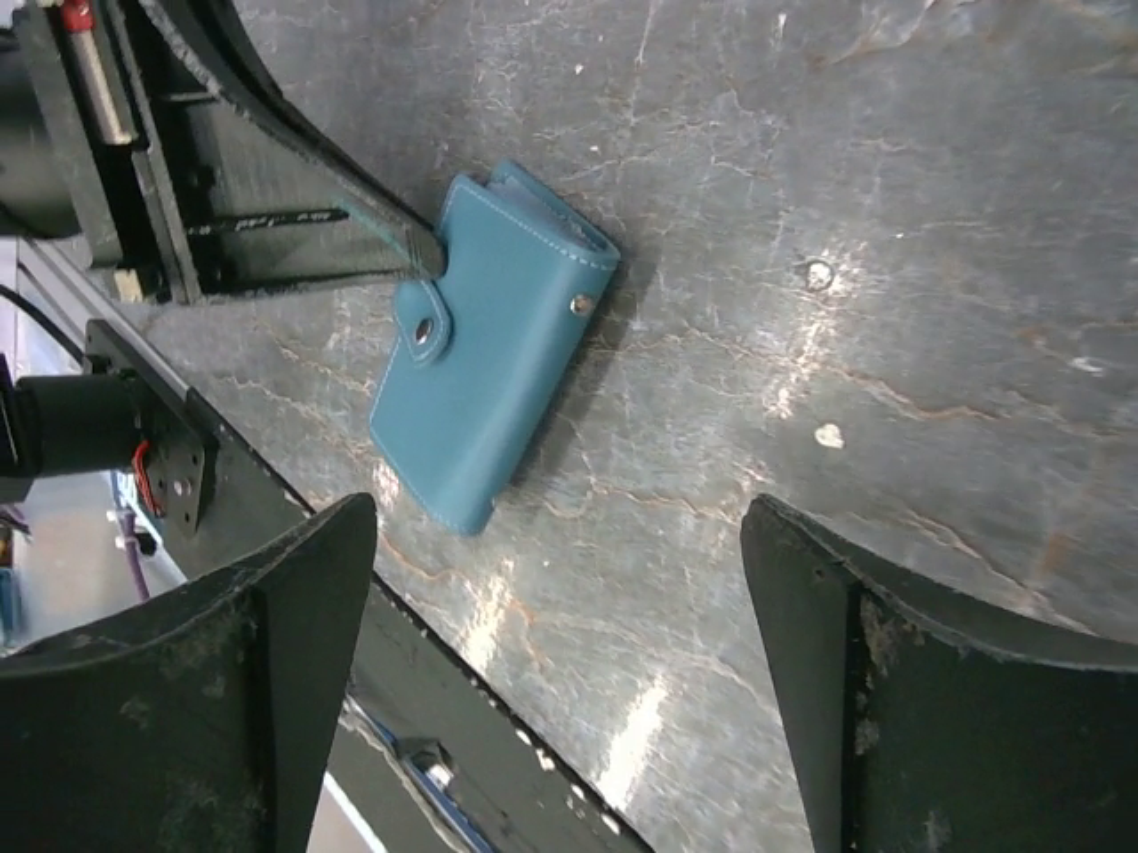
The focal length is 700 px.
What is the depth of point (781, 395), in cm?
18.5
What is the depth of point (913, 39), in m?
0.157
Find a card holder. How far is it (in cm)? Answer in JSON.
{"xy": [491, 333], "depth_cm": 22.0}
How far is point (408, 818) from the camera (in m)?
0.307
